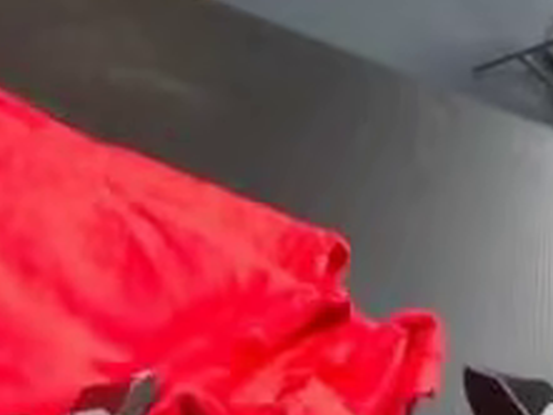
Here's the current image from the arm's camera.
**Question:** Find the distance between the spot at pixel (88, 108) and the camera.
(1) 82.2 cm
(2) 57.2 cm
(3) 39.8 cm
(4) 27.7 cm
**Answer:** (3) 39.8 cm

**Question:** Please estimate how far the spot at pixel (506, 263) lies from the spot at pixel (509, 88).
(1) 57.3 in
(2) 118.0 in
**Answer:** (2) 118.0 in

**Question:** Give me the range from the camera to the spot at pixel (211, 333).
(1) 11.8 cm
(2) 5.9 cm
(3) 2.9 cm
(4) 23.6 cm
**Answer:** (4) 23.6 cm

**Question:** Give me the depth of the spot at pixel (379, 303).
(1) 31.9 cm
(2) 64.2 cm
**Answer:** (1) 31.9 cm

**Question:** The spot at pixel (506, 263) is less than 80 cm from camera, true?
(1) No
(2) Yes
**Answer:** (2) Yes

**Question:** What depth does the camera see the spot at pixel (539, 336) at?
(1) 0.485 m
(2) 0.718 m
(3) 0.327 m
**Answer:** (3) 0.327 m

